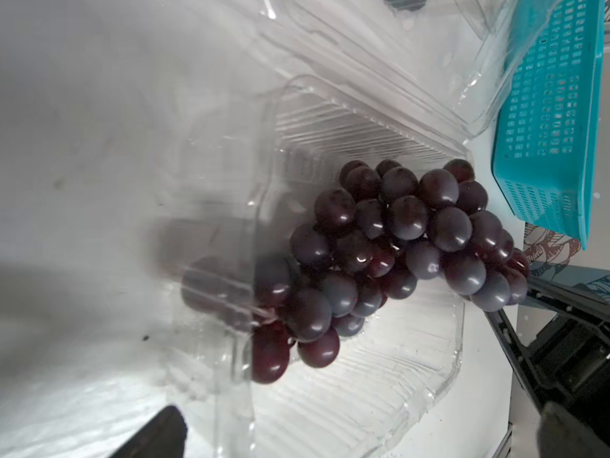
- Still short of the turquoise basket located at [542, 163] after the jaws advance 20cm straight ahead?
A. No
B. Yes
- B. Yes
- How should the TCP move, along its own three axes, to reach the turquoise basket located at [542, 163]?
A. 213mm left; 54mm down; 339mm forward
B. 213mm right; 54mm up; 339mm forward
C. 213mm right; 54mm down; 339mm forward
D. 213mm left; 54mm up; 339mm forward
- C. 213mm right; 54mm down; 339mm forward
